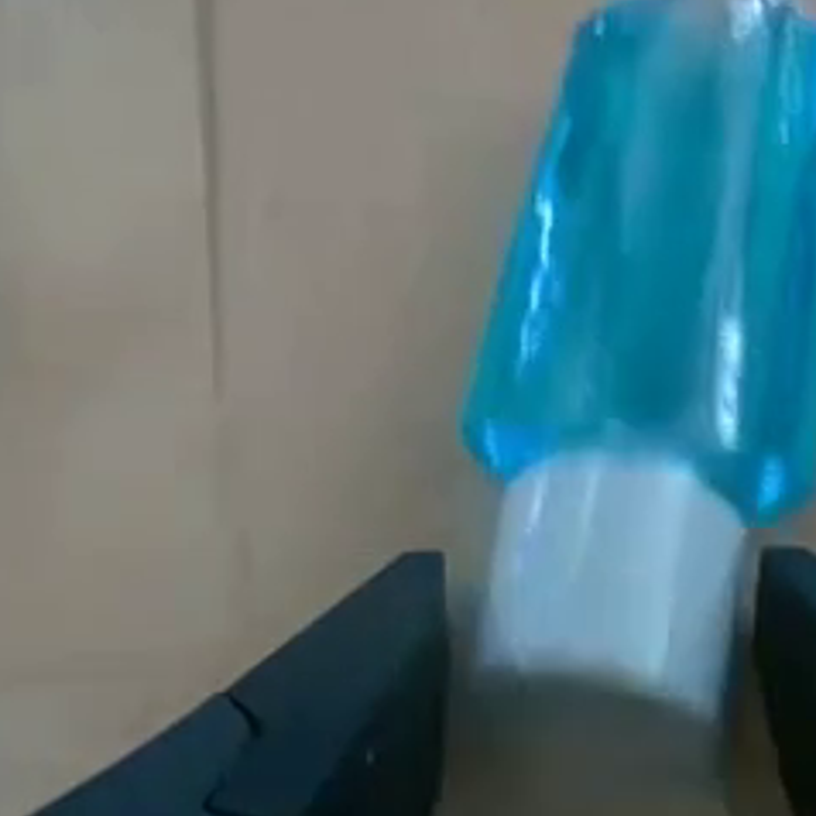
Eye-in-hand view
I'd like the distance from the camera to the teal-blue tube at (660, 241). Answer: Estimated at 11.0 cm.
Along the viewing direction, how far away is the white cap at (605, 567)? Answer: 9.1 cm, roughly.
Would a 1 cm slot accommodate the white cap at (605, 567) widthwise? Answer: No.
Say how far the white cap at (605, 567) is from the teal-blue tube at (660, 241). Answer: Estimated: 3.6 cm.
